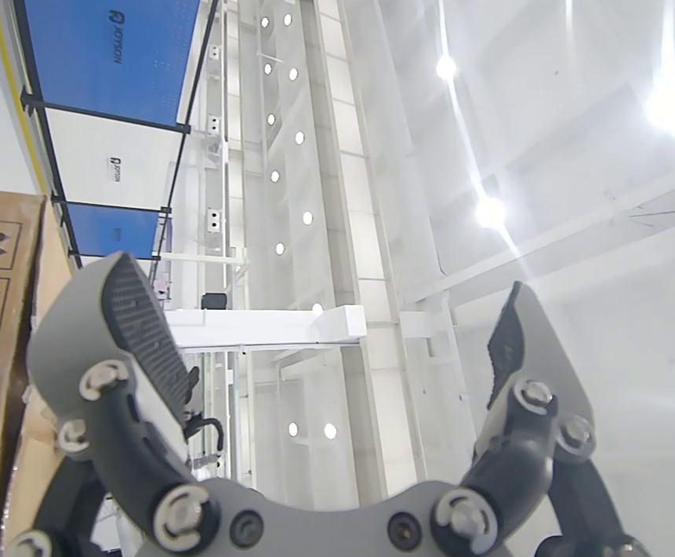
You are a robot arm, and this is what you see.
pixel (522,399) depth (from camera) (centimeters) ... 8.6
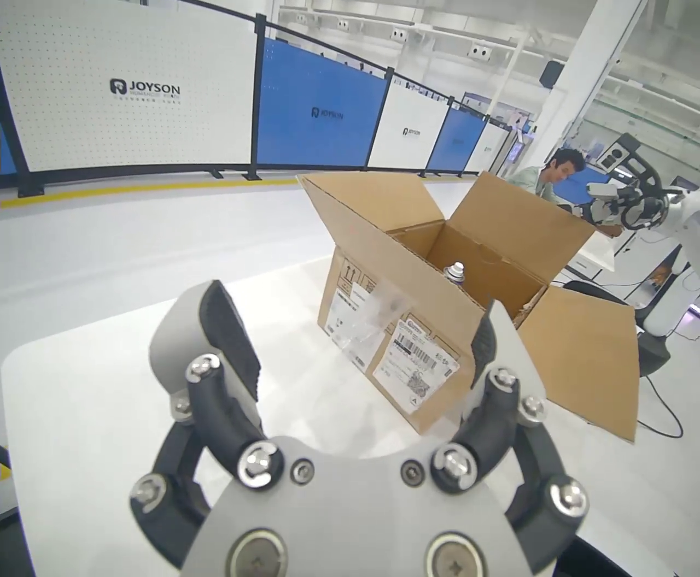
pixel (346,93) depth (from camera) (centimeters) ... 241.2
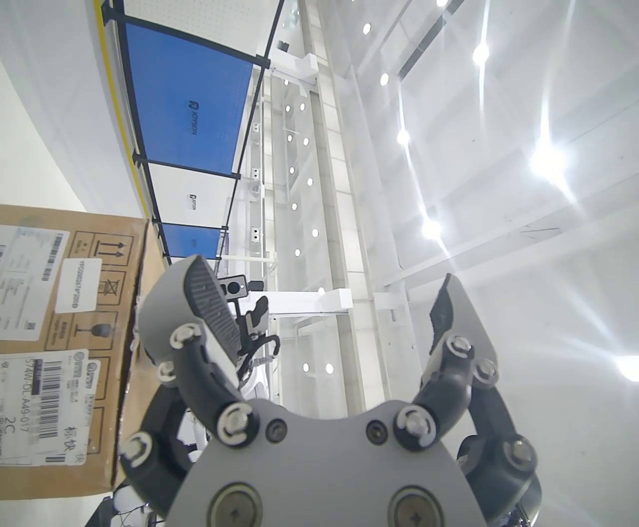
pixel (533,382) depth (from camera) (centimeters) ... 340.5
